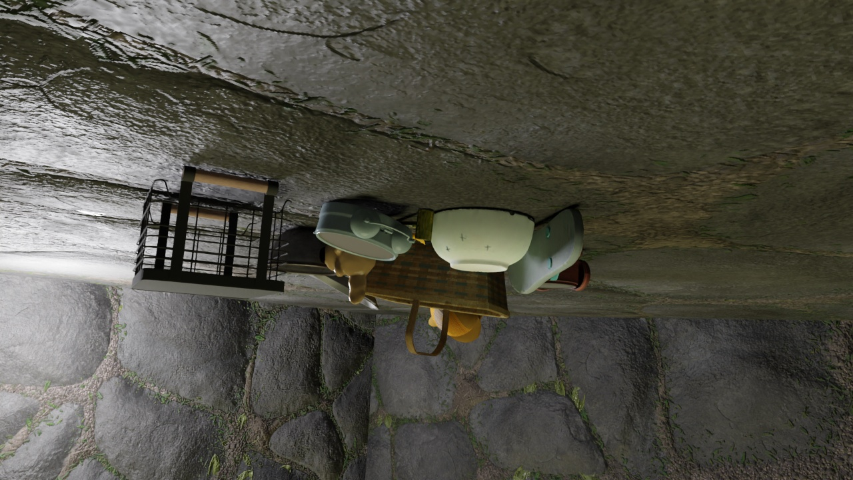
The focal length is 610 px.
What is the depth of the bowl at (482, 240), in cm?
87.8
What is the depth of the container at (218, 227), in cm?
79.7
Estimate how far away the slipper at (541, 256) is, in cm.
88.5
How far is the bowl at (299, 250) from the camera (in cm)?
106.9
